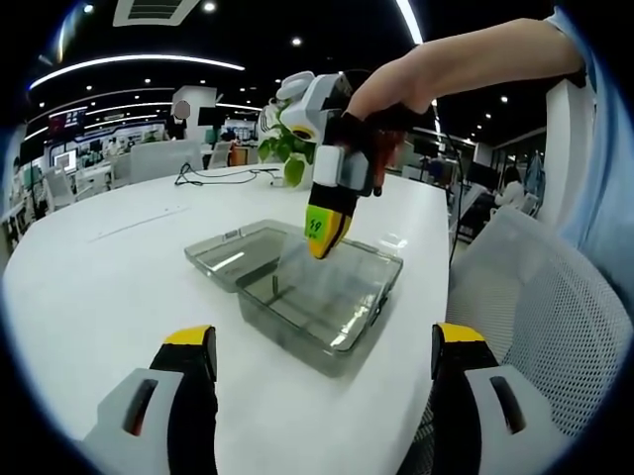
Depth estimate for the spot at pixel (252, 148), please. 3.936 m
Depth estimate for the spot at pixel (239, 389), please. 0.119 m
Depth estimate for the spot at pixel (352, 370), please. 0.151 m
Depth estimate for the spot at pixel (218, 264), please. 0.222 m
